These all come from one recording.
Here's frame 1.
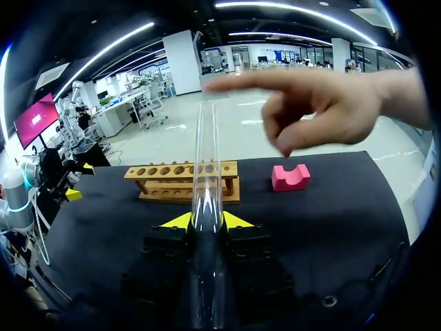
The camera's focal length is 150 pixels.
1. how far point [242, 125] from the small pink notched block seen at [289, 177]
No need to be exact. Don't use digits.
two hundred twelve centimetres
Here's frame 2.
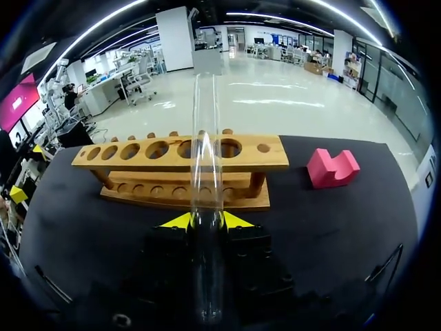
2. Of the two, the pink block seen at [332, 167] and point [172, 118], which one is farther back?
point [172, 118]
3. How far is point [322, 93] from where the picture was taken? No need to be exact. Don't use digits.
two hundred forty-one centimetres
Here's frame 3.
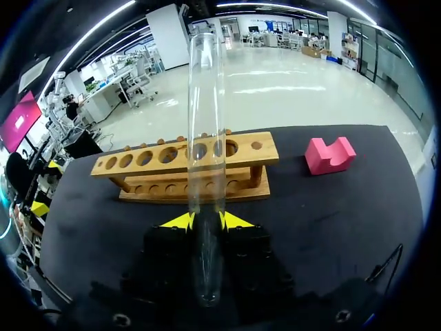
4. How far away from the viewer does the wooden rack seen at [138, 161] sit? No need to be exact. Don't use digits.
fifteen centimetres
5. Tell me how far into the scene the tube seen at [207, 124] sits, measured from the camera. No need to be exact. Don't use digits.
eight centimetres
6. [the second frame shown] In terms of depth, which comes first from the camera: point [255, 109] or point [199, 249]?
point [199, 249]
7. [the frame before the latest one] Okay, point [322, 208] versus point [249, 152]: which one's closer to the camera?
point [249, 152]
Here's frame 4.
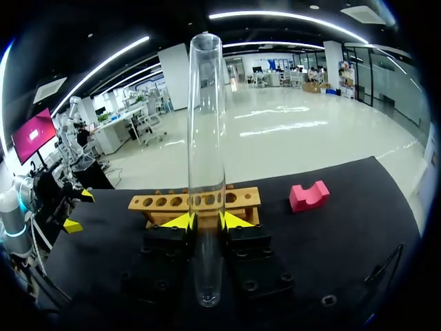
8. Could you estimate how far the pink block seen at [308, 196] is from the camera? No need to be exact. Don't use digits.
twenty-four centimetres
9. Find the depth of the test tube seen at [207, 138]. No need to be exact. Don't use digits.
eight centimetres
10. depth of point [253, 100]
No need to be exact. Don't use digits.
three hundred ninety-three centimetres
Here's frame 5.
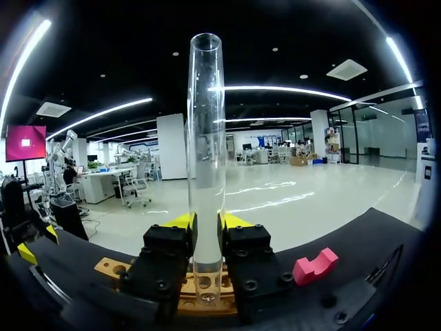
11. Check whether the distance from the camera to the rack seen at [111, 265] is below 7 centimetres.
no
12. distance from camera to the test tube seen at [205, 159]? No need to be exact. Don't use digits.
eight centimetres
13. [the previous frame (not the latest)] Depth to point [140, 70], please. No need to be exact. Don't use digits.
four hundred fifty-nine centimetres
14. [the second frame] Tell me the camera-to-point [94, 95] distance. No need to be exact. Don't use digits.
two hundred twenty centimetres
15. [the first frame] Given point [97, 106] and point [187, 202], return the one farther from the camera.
point [97, 106]
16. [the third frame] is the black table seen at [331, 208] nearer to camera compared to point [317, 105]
yes
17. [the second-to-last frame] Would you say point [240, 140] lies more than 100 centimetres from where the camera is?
yes
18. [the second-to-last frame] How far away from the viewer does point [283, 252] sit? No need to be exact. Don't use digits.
nineteen centimetres
